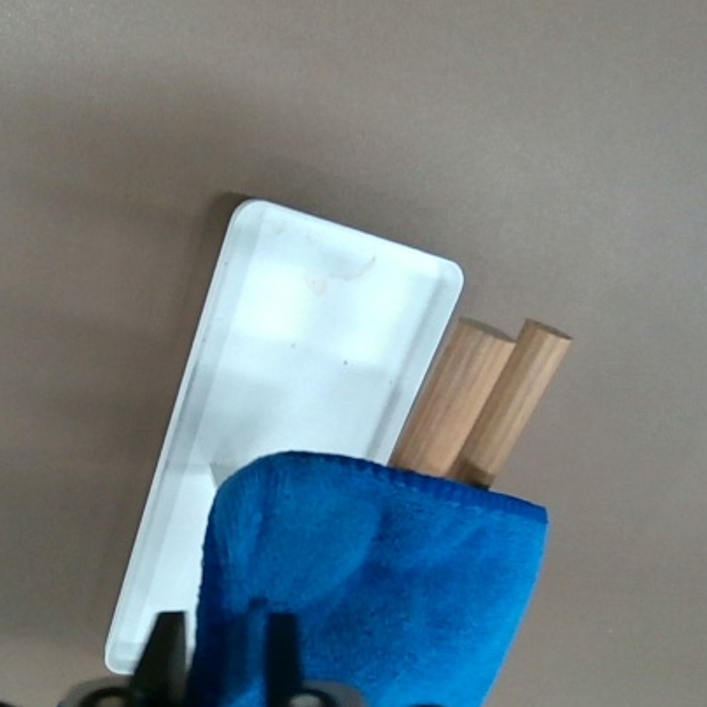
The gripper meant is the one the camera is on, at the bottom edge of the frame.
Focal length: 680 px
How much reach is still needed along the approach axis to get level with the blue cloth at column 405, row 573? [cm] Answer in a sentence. The remaining forward travel before the fingers are even with the blue cloth is 1.0 centimeters.
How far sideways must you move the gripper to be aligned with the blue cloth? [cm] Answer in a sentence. Compared with the fingertips, the blue cloth sits off to the side by 4.5 centimeters right.
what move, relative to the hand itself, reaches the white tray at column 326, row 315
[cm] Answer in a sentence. For the tool tip to get to the white tray, move it 3.5 centimeters right, 9.7 centimeters up and 14.1 centimeters forward.
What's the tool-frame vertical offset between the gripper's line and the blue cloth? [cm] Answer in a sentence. In the gripper frame, the blue cloth's up/down displacement from the approach line is 2.4 centimeters up.
